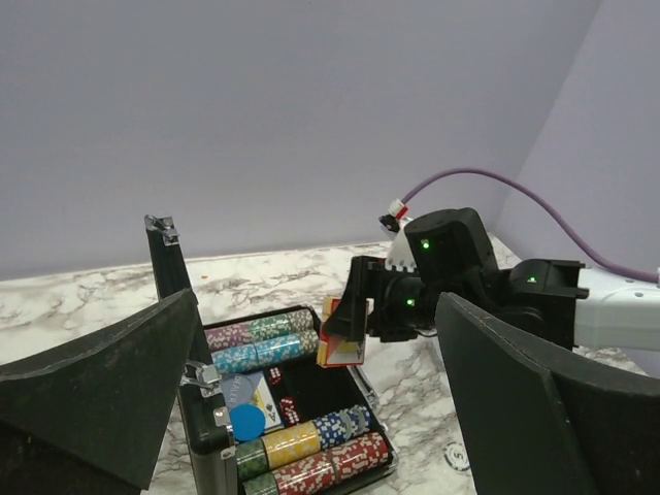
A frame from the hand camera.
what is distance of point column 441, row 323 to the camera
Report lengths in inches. Somewhere near 5.7 in.
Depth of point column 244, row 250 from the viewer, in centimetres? Its depth is about 83.5 cm.
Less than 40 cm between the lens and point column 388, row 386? No.
